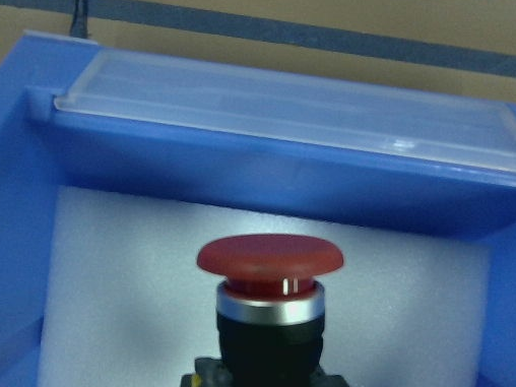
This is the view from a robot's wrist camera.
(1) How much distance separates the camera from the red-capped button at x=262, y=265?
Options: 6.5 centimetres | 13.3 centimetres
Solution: 13.3 centimetres
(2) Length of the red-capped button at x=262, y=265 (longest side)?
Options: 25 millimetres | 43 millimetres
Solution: 43 millimetres
